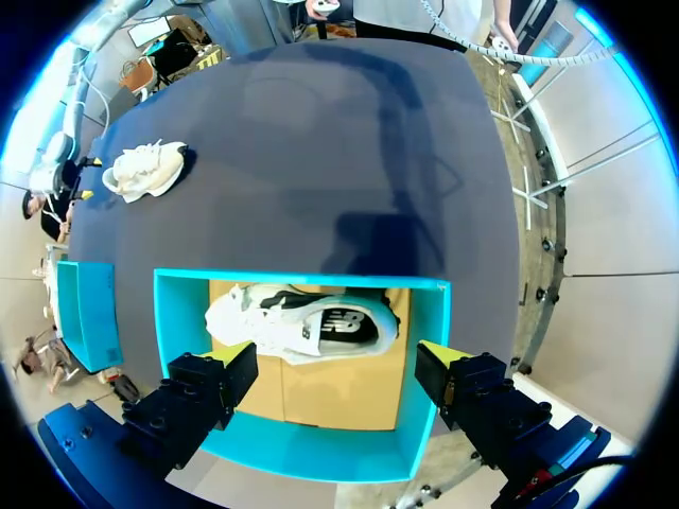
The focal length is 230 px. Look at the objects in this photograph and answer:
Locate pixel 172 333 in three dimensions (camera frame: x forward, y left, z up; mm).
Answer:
(258, 249, -111)

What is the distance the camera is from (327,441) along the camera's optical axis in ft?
0.963

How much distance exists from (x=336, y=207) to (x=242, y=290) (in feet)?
0.649

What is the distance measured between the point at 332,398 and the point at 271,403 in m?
0.119

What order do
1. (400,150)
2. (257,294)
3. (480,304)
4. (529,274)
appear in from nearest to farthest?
(257,294) → (480,304) → (400,150) → (529,274)

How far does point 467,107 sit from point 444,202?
269 millimetres

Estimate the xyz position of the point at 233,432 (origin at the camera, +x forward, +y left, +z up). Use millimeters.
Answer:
(279, 184, -306)

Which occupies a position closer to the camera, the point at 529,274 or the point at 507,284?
the point at 507,284

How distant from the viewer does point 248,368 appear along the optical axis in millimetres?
95

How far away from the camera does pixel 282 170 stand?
37.6 centimetres

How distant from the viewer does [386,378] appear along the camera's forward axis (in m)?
0.337

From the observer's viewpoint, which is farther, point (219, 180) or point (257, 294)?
point (219, 180)

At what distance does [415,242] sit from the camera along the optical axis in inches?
13.83

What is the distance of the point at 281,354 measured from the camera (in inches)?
9.70

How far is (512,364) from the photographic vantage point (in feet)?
3.304

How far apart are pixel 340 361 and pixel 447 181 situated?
1.192ft

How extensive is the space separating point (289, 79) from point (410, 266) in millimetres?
495

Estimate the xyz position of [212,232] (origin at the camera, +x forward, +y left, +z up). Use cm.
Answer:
(37.9, 23.8, 5.2)

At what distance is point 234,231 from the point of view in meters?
0.375

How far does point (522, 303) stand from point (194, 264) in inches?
63.77

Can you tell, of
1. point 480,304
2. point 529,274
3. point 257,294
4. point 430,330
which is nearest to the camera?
point 430,330

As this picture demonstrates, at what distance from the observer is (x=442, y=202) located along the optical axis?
0.352 meters

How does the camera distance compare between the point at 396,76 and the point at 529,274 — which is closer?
the point at 396,76
